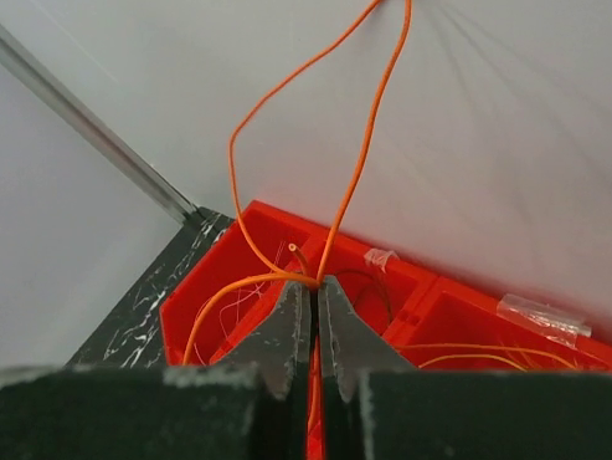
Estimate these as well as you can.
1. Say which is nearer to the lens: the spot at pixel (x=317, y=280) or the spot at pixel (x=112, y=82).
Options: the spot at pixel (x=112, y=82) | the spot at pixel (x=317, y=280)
the spot at pixel (x=317, y=280)
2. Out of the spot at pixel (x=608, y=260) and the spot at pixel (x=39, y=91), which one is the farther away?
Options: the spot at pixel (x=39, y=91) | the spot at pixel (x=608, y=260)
the spot at pixel (x=39, y=91)
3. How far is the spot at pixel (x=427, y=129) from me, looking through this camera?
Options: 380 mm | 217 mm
217 mm
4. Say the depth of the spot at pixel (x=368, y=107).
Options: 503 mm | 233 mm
233 mm
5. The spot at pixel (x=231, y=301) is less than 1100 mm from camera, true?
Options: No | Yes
Yes
